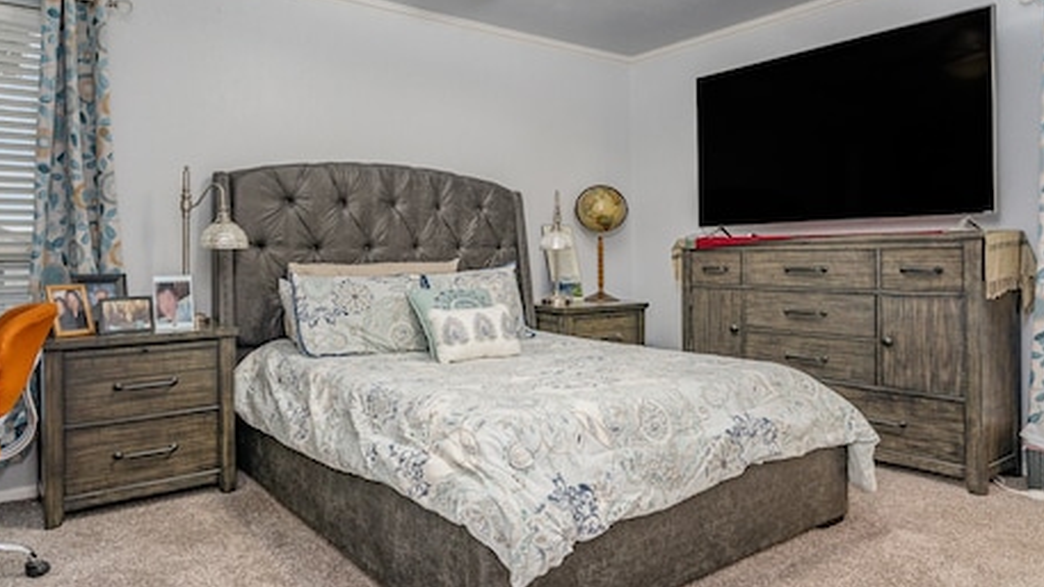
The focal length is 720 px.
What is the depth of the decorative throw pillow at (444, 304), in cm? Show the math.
Edges: (408, 303), (493, 303)
True span ≈ 35.8 cm
Span in pixels = 493 − 408 = 85 px
Depth = focal length × true span / span in pixels = 720 × 35.8 / 85 = 303.2 cm
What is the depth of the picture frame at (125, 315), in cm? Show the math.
Edges: (96, 317), (153, 313)
True span ≈ 23.2 cm
Span in pixels = √((153 − 96)² + (317 − 313)²) = 57 px
Depth = focal length × true span / span in pixels = 720 × 23.2 / 57 = 293.1 cm
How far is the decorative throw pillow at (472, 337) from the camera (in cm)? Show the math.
Edges: (427, 336), (517, 331)
True span ≈ 36.5 cm
Span in pixels = √((517 − 427)² + (336 − 331)²) = 90 px
Depth = focal length × true span / span in pixels = 720 × 36.5 / 90 = 292.0 cm
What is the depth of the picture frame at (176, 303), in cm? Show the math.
Edges: (173, 275), (173, 331)
True span ≈ 23.9 cm
Span in pixels = 331 − 275 = 56 px
Depth = focal length × true span / span in pixels = 720 × 23.9 / 56 = 307.3 cm
